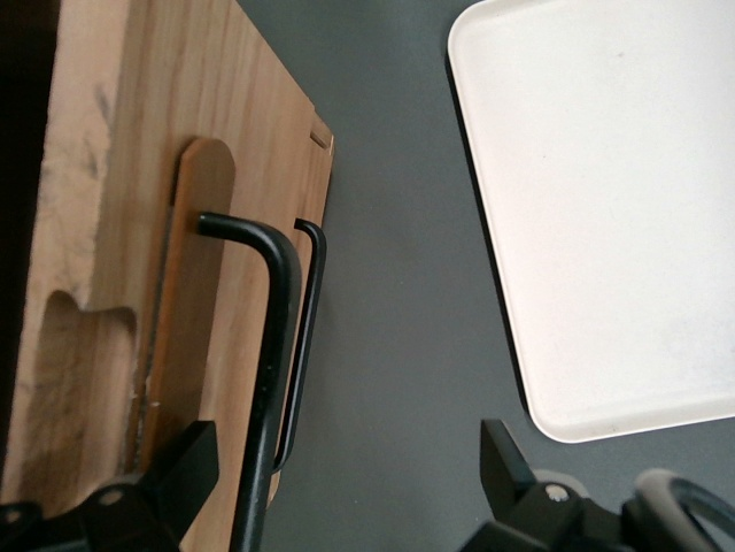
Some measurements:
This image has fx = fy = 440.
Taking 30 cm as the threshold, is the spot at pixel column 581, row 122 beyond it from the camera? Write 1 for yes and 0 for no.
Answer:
1
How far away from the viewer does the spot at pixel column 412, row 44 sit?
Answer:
Maybe 38 cm.
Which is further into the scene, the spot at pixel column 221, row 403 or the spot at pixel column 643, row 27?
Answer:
That would be the spot at pixel column 643, row 27.
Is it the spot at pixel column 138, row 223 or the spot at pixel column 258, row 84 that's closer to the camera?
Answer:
The nearer one is the spot at pixel column 138, row 223.
